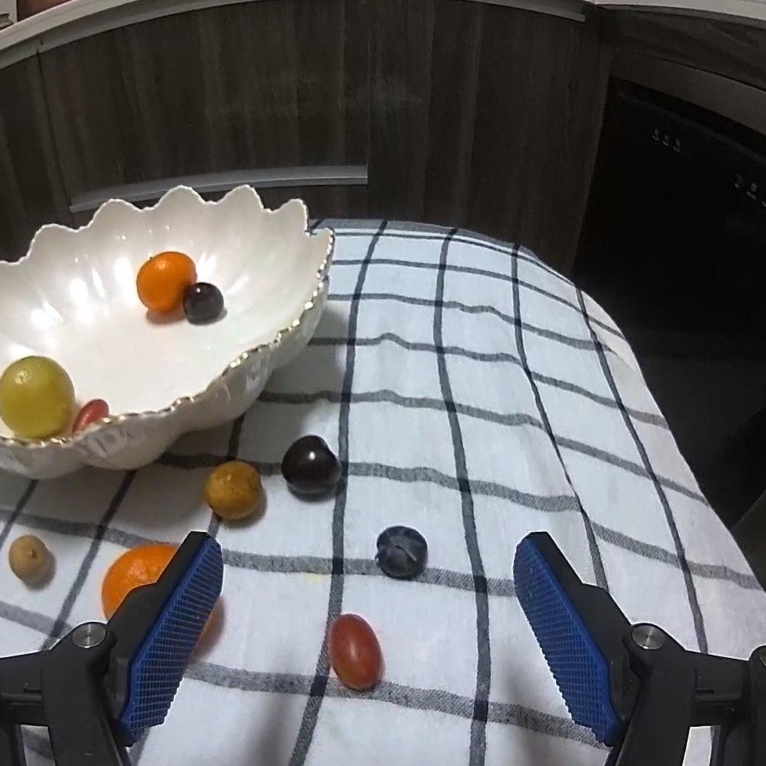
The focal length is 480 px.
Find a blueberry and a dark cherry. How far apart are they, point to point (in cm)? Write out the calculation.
Blueberry: at (402, 549), depth: about 18.9 cm
Dark cherry: at (311, 467), depth: about 21.6 cm
Offset across the image: about 4.9 cm
Depth offset = 21.6 - 18.9 = 2.7 cm
Distance = sqrt(offset across the image^2 + depth offset^2) = sqrt(4.9^2 + 2.7^2) = 5.6 cm
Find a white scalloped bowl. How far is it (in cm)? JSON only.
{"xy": [67, 301], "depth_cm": 32.9}
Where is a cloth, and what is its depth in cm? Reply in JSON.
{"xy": [485, 407], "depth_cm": 26.3}
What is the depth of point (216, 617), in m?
0.178
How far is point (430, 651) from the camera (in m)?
0.168
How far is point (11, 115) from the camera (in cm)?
60.7
